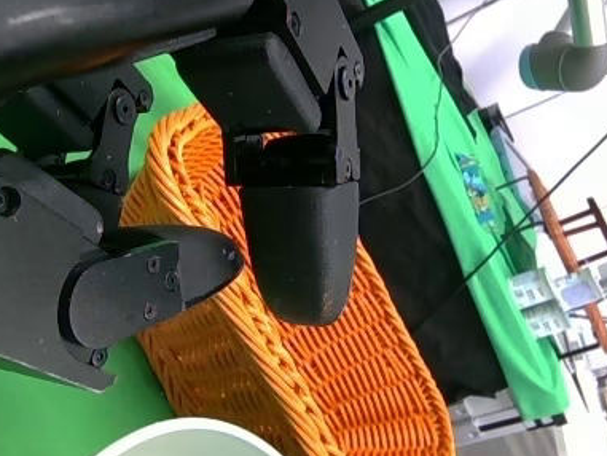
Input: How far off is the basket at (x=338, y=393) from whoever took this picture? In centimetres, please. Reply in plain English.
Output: The basket at (x=338, y=393) has a depth from the camera of 47.7 centimetres.
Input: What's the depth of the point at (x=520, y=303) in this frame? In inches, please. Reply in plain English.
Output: The distance from the camera to the point at (x=520, y=303) is 41.2 inches.
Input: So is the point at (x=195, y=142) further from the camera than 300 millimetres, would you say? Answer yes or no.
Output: Yes
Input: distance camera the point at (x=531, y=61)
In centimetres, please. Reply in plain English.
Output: The camera sees the point at (x=531, y=61) at a depth of 155.6 centimetres.
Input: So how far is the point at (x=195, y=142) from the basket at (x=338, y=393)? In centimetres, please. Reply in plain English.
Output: The 3D distance between the point at (x=195, y=142) and the basket at (x=338, y=393) comes to 22.7 centimetres.
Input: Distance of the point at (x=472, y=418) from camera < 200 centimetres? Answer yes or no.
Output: Yes
